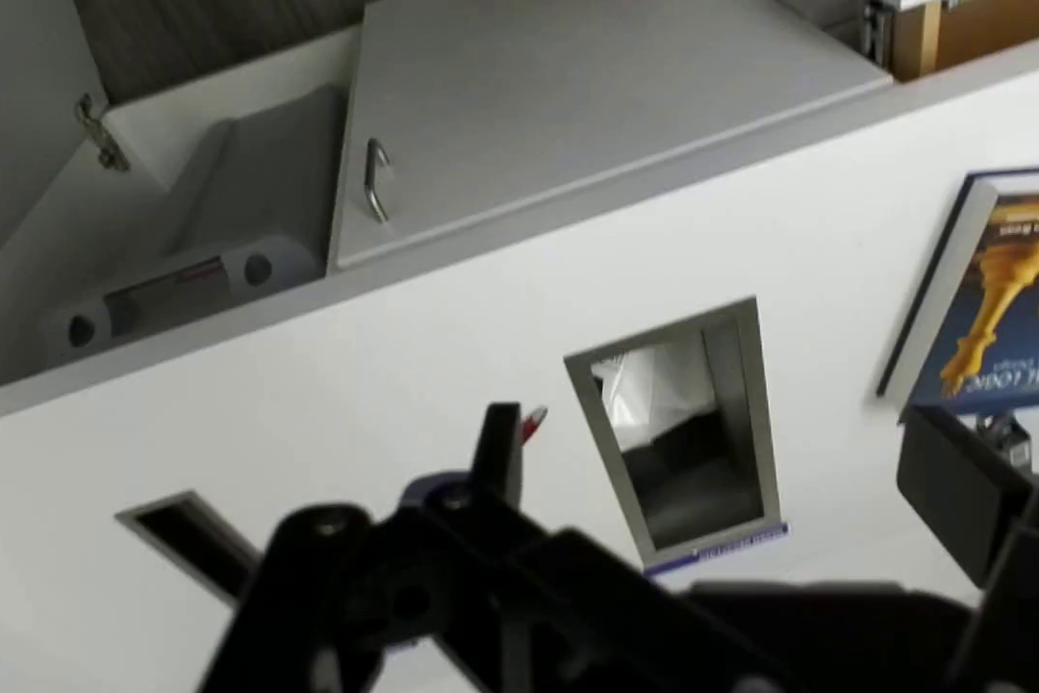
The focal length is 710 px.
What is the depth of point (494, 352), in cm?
56.5
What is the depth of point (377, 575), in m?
0.109
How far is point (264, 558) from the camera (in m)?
0.099
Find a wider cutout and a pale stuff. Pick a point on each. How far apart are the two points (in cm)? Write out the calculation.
Wider cutout: pixel (762, 415), depth ≈ 67.9 cm
Pale stuff: pixel (659, 386), depth ≈ 70.5 cm
Gap in the image plane ≈ 9.9 cm
Depth gap = 70.5 − 67.9 = 2.6 cm
Total distance = √(gap in the image plane² + depth gap²) = √(9.9² + 2.6²) = 10.2 cm
